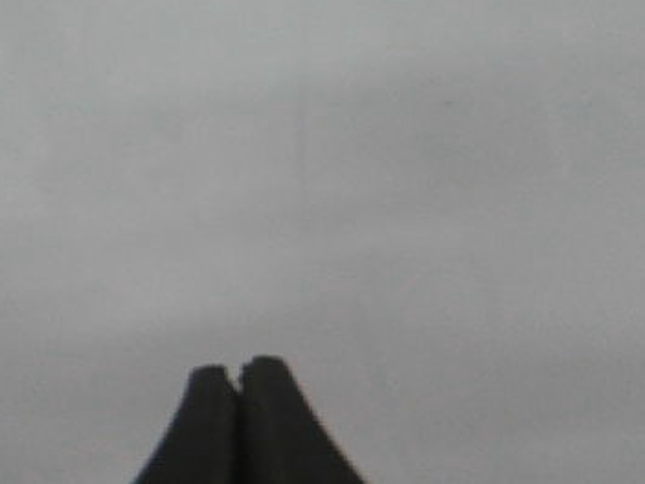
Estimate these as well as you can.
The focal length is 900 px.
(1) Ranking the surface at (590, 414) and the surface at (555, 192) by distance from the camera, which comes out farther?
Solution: The surface at (590, 414)
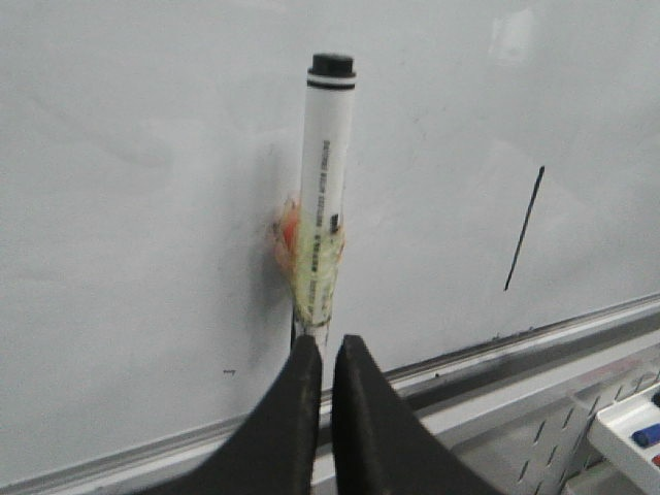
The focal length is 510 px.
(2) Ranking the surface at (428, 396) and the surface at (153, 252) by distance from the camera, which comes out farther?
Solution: The surface at (428, 396)
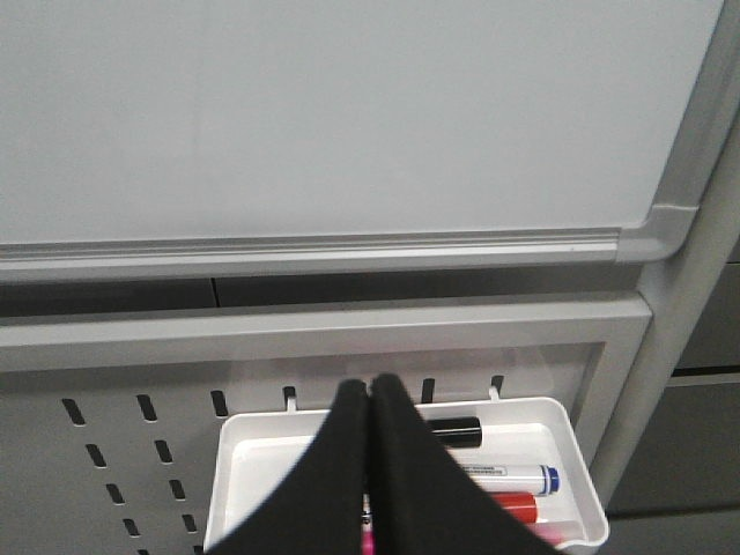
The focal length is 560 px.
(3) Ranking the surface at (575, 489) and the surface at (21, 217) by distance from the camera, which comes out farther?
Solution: The surface at (575, 489)
